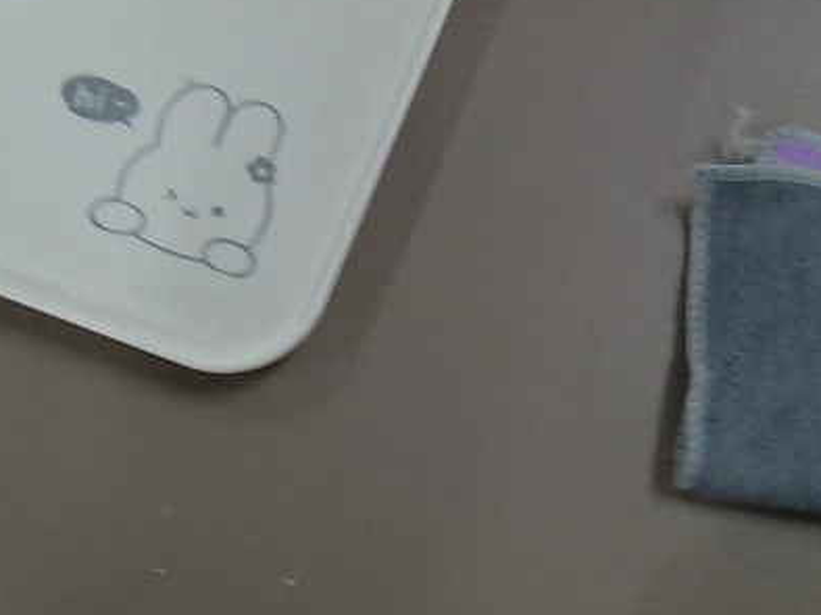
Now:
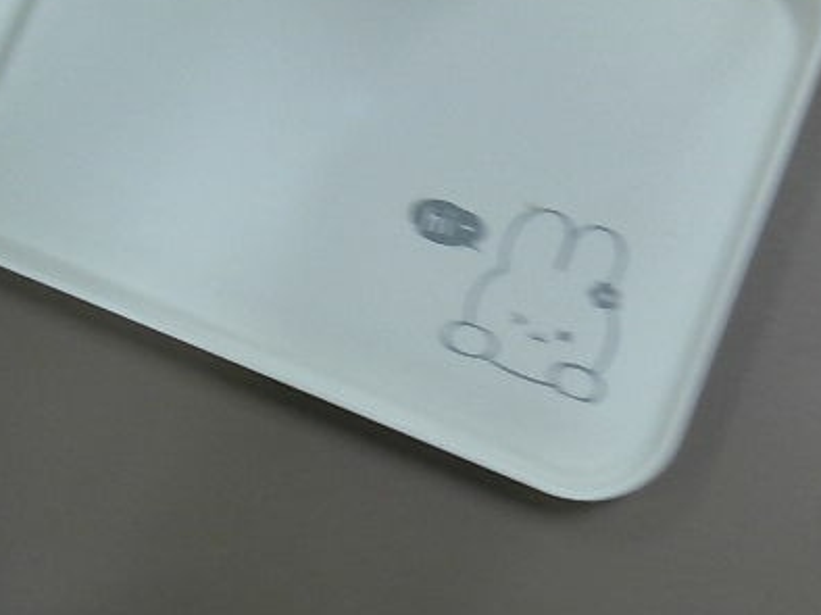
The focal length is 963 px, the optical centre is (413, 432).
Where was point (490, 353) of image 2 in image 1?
[138, 229]
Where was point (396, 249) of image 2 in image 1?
[43, 124]
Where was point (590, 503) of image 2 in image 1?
[232, 376]
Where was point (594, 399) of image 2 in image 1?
[245, 273]
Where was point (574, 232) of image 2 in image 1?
[232, 108]
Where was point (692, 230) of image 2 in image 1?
[349, 105]
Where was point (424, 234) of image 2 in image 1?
[74, 110]
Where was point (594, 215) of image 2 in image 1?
[254, 92]
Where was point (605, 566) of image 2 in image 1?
[253, 444]
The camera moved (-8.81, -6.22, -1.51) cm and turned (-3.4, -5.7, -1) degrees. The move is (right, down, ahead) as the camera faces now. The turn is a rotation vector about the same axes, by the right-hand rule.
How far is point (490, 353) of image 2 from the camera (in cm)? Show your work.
Same point in image 1: (138, 229)
Lens distortion: small
With the camera's turn undone = (138, 229) rotated by (3.4, 5.7, 1) degrees = (240, 170)
Disparity in x = 240 - 490 = -250 px
Pixels from centre = 240 - 413 = -173 px
Depth = (focal length * move right - pixels from centre * move ahead) / disparity = (963 * (-8.81) - (-173) * (-1.51)) / (-250) = (-8484.03 - 261.23) / (-250) = -8745.26 / (-250) = 35.0 cm
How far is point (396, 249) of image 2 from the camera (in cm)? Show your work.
Same point in image 1: (43, 124)
Lens distortion: small
With the camera's turn undone = (43, 124) rotated by (3.4, 5.7, 1) degrees = (149, 65)
Disparity in x = 149 - 396 = -247 px
Pixels from centre = 149 - 413 = -264 px
Depth = (focal length * move right - pixels from centre * move ahead) / disparity = (963 * (-8.81) - (-264) * (-1.51)) / (-247) = (-8484.03 - 398.64) / (-247) = -8882.67 / (-247) = 36.0 cm
